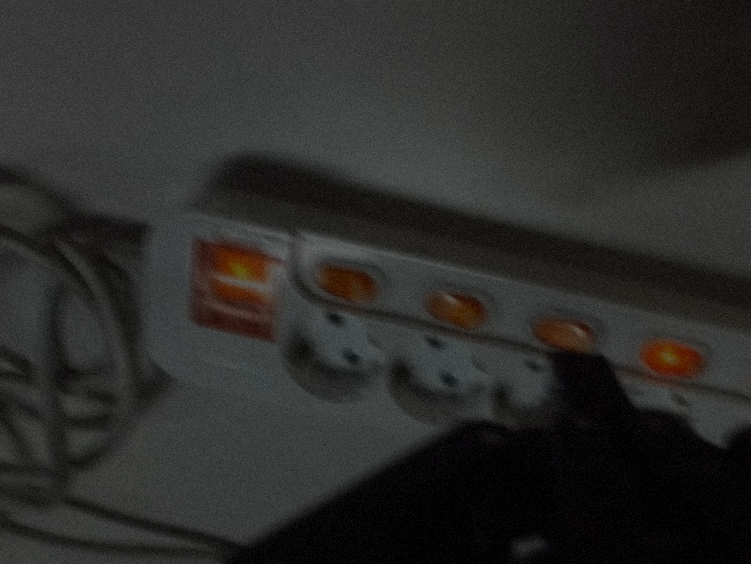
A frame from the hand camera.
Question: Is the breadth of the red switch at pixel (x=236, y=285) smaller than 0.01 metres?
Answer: No.

